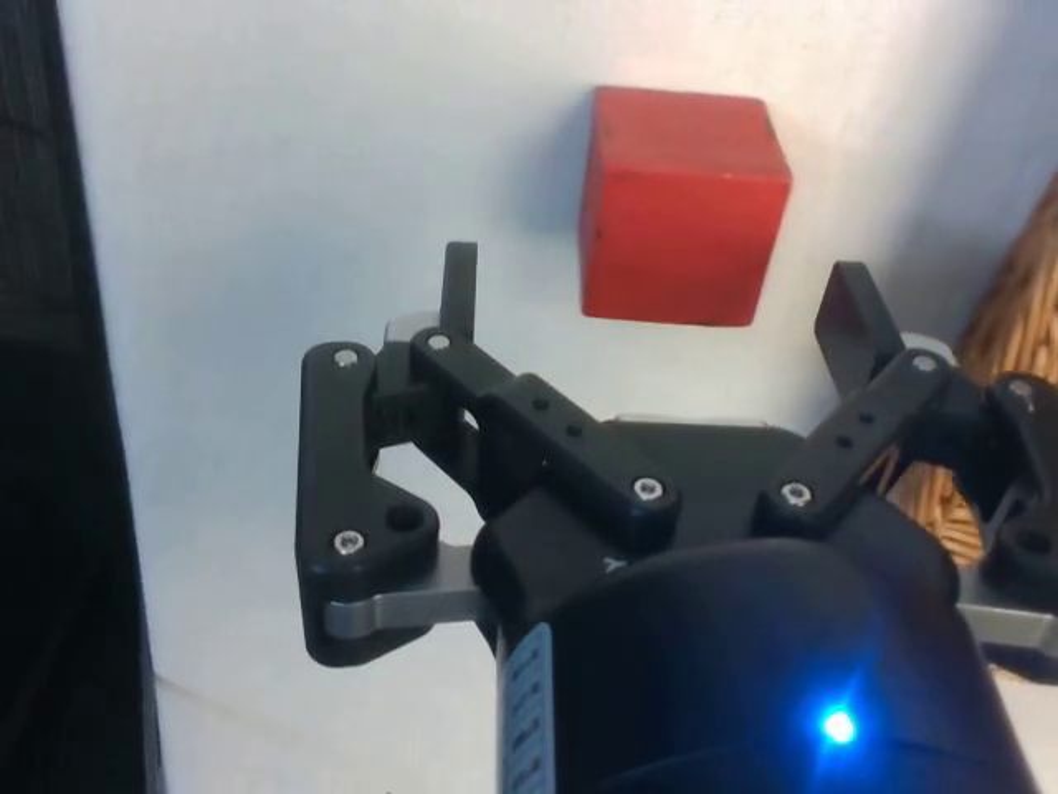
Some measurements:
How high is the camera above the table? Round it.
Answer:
29cm
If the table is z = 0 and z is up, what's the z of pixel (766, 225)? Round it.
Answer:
5cm
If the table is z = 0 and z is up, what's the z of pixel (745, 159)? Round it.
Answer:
4cm
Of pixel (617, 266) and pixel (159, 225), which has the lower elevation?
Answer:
Pixel (159, 225)
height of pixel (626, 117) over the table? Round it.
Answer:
2cm
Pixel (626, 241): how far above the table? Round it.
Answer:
5cm
